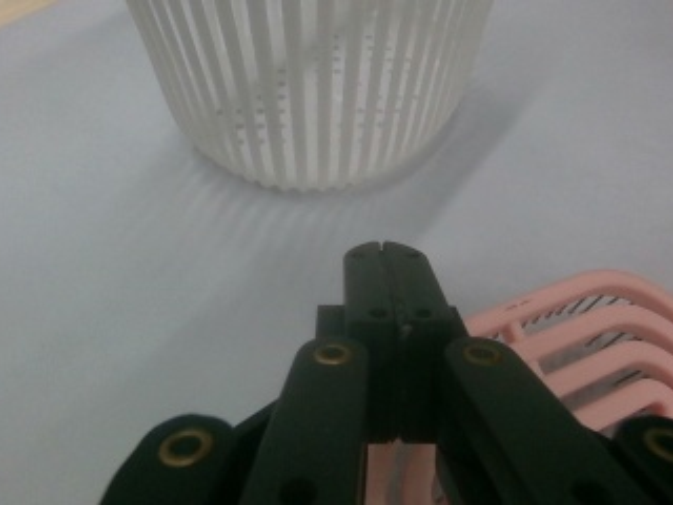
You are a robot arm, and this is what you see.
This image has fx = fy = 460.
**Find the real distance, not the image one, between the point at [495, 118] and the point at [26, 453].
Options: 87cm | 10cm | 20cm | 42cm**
20cm

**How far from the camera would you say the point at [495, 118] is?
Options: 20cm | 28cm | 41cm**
20cm

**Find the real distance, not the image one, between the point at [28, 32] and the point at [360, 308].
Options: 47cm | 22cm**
22cm

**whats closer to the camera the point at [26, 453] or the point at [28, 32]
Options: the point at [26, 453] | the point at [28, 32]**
the point at [26, 453]

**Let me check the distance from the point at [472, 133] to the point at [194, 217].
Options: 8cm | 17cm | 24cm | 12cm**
12cm

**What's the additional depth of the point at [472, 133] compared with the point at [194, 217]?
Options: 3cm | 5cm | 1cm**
3cm

